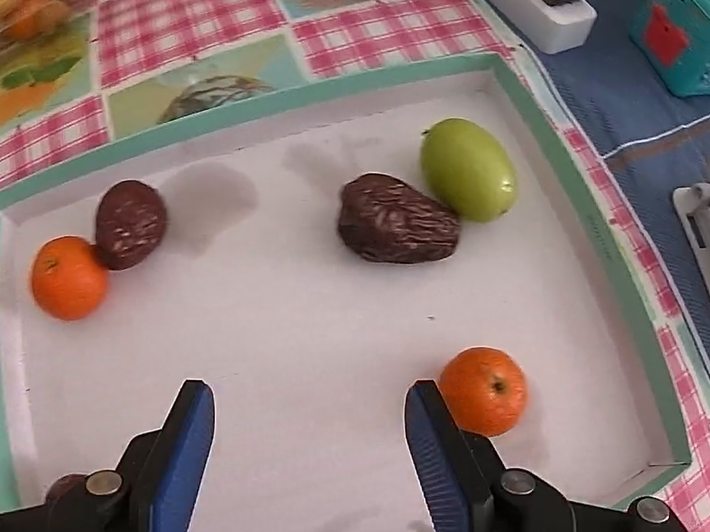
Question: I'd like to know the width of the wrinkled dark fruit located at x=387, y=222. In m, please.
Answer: About 0.034 m.

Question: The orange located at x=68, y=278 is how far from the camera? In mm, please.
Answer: About 185 mm.

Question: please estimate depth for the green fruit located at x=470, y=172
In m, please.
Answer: About 0.189 m.

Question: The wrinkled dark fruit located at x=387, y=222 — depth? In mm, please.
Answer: About 185 mm.

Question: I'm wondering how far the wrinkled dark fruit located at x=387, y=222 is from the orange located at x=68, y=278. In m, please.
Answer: About 0.135 m.

